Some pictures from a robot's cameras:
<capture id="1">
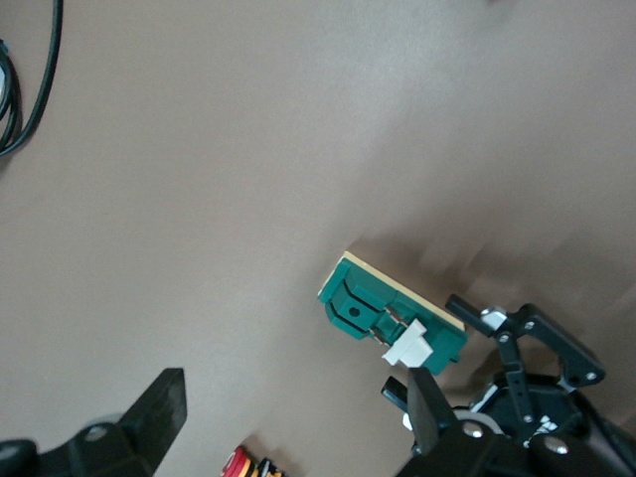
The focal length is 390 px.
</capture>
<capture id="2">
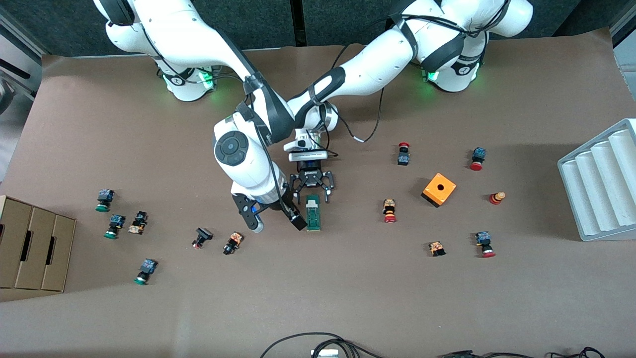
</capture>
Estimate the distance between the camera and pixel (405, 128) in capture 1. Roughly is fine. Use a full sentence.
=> Pixel (405, 128) in capture 1 appears at a camera distance of 293 mm.
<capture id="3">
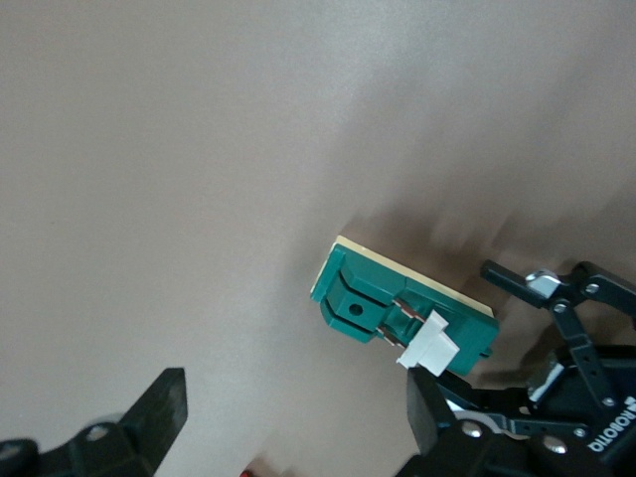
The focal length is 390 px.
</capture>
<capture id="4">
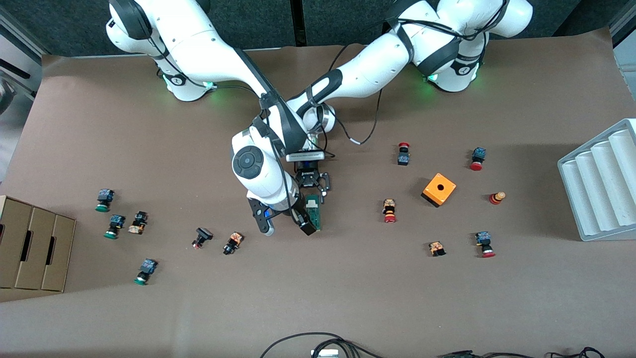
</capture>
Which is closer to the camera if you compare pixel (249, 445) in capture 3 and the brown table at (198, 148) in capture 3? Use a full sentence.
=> Comparing pixel (249, 445) in capture 3 and the brown table at (198, 148) in capture 3, the smaller distance from the camera belongs to the brown table at (198, 148) in capture 3.
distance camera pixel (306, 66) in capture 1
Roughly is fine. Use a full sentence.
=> The distance from the camera to pixel (306, 66) in capture 1 comes out to 298 mm.
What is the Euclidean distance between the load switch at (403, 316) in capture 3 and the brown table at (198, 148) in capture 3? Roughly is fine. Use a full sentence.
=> The straight-line distance between the load switch at (403, 316) in capture 3 and the brown table at (198, 148) in capture 3 is 180 mm.
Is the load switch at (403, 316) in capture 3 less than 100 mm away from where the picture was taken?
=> no
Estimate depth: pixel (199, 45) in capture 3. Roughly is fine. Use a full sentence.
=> Seen from the camera, pixel (199, 45) in capture 3 lies at a depth of 247 mm.
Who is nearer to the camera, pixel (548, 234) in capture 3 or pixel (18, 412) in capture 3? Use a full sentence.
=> Comparing how far pixel (548, 234) in capture 3 and pixel (18, 412) in capture 3 are from the camera, the nearer is pixel (548, 234) in capture 3.
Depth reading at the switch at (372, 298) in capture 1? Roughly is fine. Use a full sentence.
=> Relative to the camera, the switch at (372, 298) in capture 1 sits at a depth of 287 mm.
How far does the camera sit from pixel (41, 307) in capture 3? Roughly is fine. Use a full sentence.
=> Relative to the camera, pixel (41, 307) in capture 3 sits at a depth of 348 mm.
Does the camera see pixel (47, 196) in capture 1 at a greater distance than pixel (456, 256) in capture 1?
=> yes
